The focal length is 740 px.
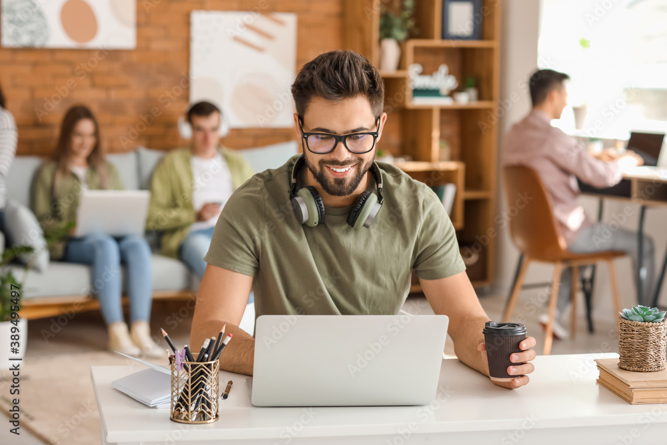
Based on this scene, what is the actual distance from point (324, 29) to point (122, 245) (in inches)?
77.1

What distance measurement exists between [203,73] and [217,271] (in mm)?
3009

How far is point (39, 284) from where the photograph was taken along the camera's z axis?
11.5ft

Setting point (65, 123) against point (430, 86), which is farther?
point (430, 86)

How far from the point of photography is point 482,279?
4.86 metres

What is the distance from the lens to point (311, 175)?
1764 mm

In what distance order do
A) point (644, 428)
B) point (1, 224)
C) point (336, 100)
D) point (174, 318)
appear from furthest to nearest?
point (174, 318), point (1, 224), point (336, 100), point (644, 428)

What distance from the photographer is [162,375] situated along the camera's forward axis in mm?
1338

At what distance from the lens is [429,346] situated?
1204 mm

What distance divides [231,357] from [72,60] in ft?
10.5

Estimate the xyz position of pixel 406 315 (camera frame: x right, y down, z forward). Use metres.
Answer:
(0.12, 0.16, 1.25)

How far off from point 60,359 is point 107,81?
164 cm

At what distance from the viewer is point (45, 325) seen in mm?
4070

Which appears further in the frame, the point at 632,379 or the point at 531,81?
the point at 531,81

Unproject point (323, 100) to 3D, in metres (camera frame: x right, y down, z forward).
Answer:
(-0.02, -0.27, 1.62)

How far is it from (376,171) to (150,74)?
2.92 m

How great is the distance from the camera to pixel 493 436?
1219 millimetres

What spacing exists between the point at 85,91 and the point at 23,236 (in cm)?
111

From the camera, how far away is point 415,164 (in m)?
4.69

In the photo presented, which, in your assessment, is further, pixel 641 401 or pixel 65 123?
pixel 65 123

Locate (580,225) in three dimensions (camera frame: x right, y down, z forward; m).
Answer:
(1.22, 0.02, 3.65)

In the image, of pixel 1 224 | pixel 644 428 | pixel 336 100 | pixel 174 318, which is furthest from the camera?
pixel 174 318

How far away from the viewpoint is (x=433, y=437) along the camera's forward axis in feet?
3.94
